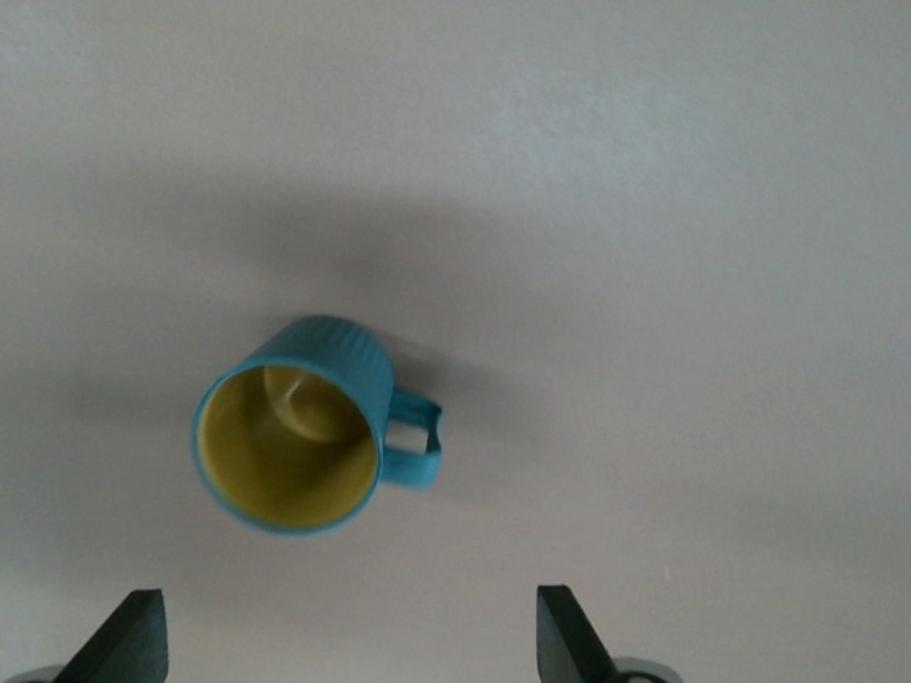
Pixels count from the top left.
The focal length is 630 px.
Q: is the cup on the gripper's right side
A: no
Q: Along the direction of approach, how far does the cup lie ahead of the tips?
A: ~18.1cm
